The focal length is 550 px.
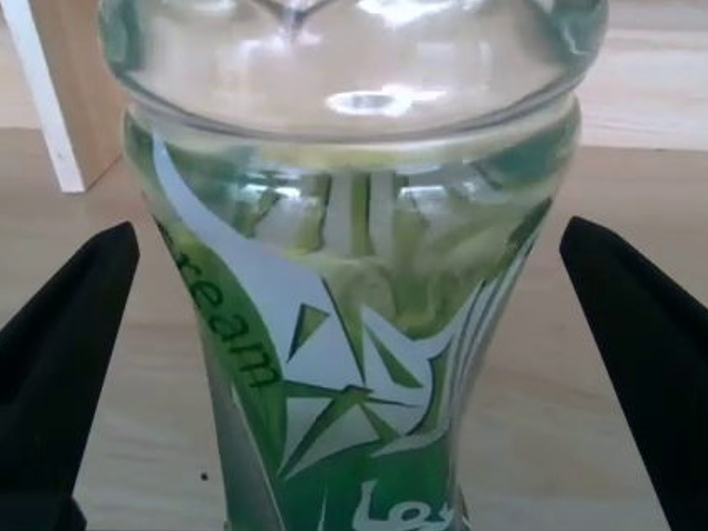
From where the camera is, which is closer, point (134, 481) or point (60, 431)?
point (60, 431)

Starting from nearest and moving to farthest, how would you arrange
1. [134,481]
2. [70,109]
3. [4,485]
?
1. [4,485]
2. [134,481]
3. [70,109]

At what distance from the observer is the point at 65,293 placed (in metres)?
0.09

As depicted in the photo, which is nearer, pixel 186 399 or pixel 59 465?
pixel 59 465

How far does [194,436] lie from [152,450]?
1.6 centimetres

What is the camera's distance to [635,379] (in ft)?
0.33

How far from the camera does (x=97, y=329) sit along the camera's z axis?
0.308 ft

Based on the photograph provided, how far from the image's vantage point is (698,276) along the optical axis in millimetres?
283

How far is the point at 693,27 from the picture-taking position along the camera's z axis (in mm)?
337

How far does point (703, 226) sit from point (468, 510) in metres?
0.23

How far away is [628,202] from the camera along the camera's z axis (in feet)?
1.08

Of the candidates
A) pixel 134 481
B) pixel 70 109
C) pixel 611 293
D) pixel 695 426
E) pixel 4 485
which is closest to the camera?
pixel 4 485

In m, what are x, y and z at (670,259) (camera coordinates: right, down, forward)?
(0.163, -0.003, 0.293)

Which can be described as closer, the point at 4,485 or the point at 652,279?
the point at 4,485

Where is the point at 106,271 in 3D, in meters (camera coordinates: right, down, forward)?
(-0.046, 0.001, 0.098)

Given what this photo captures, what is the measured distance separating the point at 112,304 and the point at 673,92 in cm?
37.9

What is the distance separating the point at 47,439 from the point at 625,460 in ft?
0.64

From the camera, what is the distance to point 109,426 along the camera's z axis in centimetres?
20.2

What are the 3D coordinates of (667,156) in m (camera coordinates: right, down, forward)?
(0.206, -0.073, 0.374)

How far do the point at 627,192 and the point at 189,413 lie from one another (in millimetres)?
281

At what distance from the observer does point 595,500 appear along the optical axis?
0.19 metres

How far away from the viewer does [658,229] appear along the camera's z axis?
12.27 inches

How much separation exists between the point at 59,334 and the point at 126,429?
0.451ft
